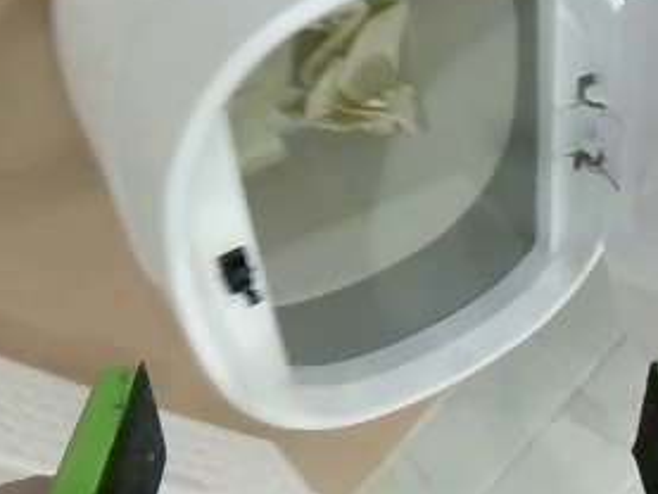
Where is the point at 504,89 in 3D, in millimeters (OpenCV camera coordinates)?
(56, -50, 270)

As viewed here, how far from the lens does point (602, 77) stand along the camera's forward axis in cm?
21.3

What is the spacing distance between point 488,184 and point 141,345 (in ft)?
0.567

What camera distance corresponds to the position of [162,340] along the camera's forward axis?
377 millimetres

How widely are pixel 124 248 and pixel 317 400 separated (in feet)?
0.454

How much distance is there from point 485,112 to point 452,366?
0.291ft

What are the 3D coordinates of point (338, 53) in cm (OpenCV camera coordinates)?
(0.3, -6.9, 30.3)

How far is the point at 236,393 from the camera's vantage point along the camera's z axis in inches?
8.30

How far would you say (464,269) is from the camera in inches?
10.82

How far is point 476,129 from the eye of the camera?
0.292 meters

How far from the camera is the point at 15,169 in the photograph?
30.0cm

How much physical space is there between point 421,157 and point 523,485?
4.342 feet

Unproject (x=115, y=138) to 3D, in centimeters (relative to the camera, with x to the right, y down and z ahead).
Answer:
(-5.1, -2.5, 20.2)

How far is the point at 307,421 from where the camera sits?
22.9 centimetres

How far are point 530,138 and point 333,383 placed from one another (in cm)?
9.1

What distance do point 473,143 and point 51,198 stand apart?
15.6 centimetres

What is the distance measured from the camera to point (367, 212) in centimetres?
31.5

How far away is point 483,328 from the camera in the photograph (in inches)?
9.98
